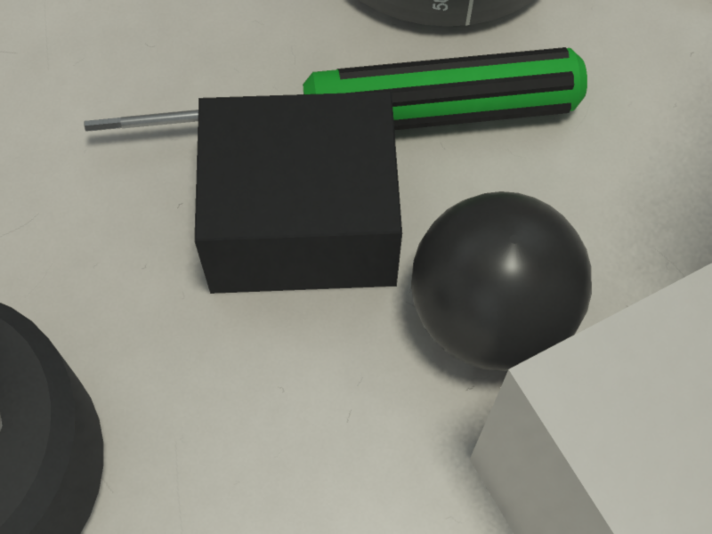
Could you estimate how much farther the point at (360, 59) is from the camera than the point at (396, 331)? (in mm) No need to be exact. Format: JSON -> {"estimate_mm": 39}
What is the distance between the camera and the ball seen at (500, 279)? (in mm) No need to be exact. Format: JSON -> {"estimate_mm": 210}
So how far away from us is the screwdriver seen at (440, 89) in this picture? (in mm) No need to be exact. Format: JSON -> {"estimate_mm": 260}
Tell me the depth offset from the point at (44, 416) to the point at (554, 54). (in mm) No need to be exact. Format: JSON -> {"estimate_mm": 63}
